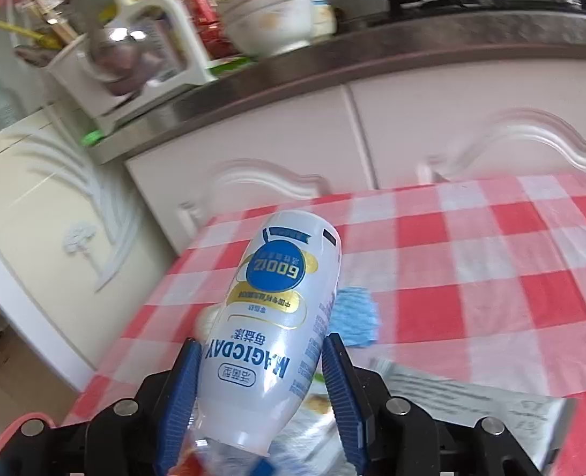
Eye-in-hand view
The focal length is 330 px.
Checking: how far is the surface at [262, 355] from the surface at [453, 450]?
Answer: approximately 6.3 cm
What distance separates the surface at [262, 355] from the camera?
Answer: approximately 9.5 cm
What distance separates the surface at [460, 408] from the camera?
Answer: approximately 15.3 cm
Depth check: is the surface at [518, 419] in front of the surface at [257, 365] from the camera's point of view? (Y/N)
Answer: N
What is the direct line distance between the surface at [196, 351] and the surface at [518, 419]?
Answer: approximately 17.2 cm
